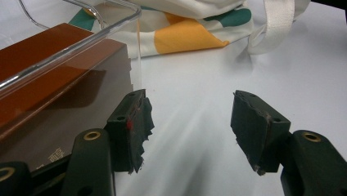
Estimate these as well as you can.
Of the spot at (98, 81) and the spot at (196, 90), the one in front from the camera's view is the spot at (98, 81).
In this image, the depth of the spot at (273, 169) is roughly 7 cm.
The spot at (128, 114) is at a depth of 7 cm.
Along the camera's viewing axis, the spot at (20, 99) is 7 cm out.
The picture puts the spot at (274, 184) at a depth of 12 cm.
